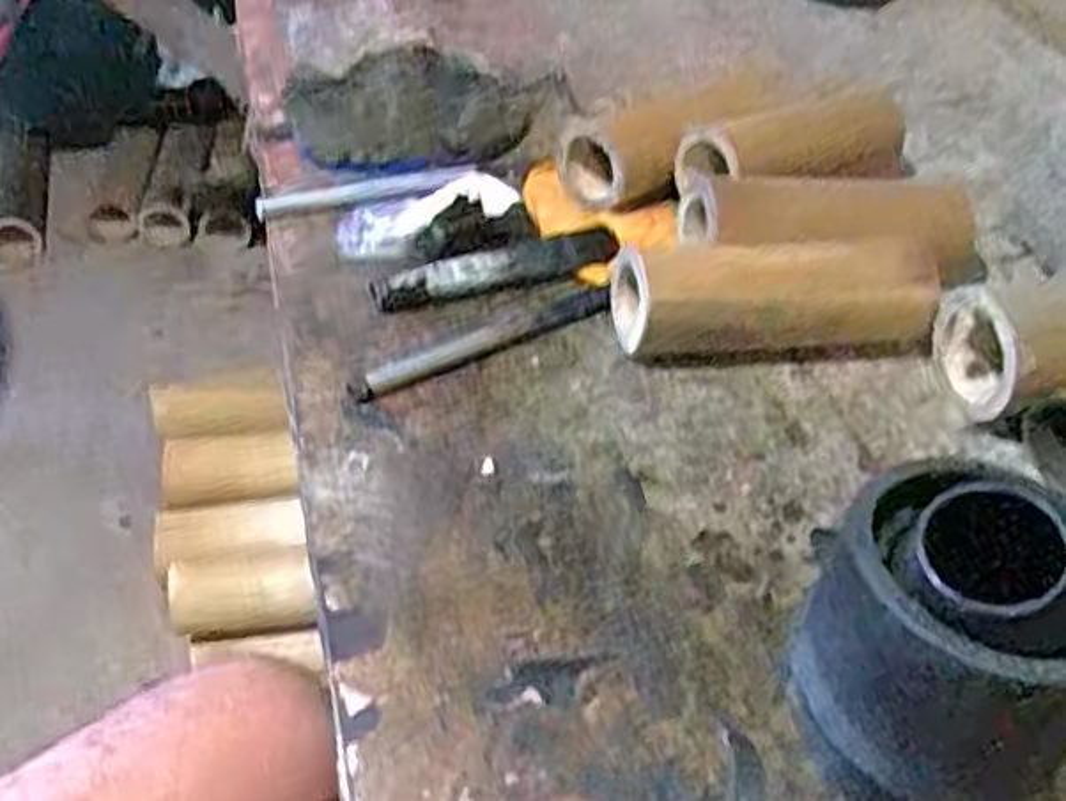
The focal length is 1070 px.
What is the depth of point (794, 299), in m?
0.574
